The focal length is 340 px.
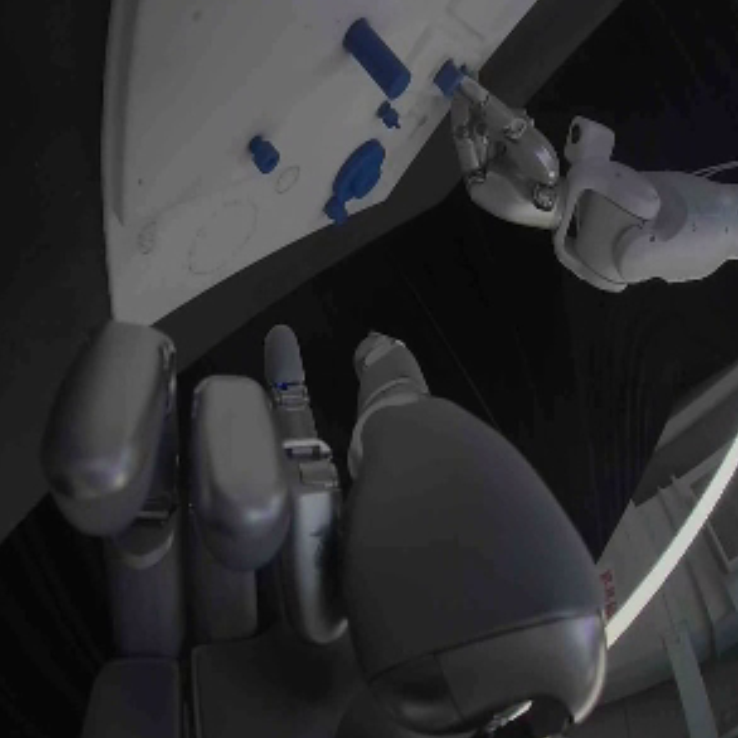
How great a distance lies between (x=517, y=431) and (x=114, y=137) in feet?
3.708

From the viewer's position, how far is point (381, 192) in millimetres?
444

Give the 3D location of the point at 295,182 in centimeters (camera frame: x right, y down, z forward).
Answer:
(-5.9, -12.3, 25.9)

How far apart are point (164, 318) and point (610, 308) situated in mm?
1350

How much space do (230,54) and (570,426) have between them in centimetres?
127.9

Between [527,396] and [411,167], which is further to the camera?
[527,396]

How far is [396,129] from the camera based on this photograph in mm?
320

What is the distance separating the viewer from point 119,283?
17.0 centimetres

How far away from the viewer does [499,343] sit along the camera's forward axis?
1.001 metres

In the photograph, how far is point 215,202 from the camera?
0.197m

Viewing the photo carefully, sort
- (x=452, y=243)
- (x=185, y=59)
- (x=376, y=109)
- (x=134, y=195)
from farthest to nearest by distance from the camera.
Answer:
(x=452, y=243)
(x=376, y=109)
(x=134, y=195)
(x=185, y=59)

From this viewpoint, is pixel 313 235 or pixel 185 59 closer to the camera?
pixel 185 59

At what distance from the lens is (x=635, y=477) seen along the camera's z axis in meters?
1.213

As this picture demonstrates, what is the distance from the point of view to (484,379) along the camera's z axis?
99.9 cm

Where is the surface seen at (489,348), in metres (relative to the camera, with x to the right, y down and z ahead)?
(0.369, -0.053, 0.995)

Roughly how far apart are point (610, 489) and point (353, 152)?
1470 mm

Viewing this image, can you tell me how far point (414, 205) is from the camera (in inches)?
24.72

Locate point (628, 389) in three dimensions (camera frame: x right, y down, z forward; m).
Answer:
(1.052, 0.043, 1.138)

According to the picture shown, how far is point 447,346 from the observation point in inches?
37.97

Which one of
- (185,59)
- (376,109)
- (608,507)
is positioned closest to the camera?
(185,59)

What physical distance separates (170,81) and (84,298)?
4.82 inches

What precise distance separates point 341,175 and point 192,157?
0.188 metres
